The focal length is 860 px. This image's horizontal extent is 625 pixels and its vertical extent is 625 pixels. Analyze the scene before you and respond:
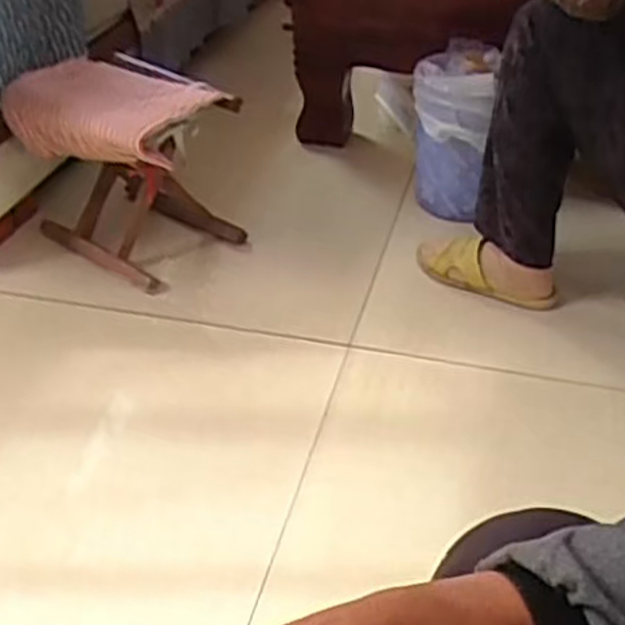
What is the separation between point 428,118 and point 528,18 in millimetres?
327

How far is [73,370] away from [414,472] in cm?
53.1

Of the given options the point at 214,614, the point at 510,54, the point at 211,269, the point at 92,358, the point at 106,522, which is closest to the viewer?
the point at 214,614

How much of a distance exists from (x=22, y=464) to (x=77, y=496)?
11.6 centimetres

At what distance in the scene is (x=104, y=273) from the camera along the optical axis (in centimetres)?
142.6

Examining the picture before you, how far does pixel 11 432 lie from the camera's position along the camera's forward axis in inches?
45.79

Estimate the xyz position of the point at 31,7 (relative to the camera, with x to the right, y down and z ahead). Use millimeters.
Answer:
(-463, -503, 1416)

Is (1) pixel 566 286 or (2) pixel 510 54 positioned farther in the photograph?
(1) pixel 566 286

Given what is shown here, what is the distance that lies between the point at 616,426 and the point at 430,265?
409 millimetres

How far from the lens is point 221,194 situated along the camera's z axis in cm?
150.0

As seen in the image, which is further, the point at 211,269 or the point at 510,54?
the point at 211,269

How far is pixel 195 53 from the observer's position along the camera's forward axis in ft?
6.600

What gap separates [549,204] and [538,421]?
34.4 cm

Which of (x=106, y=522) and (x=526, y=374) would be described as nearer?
(x=106, y=522)

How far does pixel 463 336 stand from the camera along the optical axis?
1306 mm

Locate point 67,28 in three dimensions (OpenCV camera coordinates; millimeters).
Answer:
(-434, -504, 1524)

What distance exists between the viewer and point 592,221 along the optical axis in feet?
4.466

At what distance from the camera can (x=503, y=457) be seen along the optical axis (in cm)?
111.0

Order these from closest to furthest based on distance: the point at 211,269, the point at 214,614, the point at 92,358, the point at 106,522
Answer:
the point at 214,614, the point at 106,522, the point at 92,358, the point at 211,269

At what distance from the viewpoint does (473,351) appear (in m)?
1.273

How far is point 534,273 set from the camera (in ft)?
4.429

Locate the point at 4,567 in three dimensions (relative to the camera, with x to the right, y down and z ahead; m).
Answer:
(-0.337, 0.280, 0.957)

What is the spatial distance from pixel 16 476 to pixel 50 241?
527 millimetres
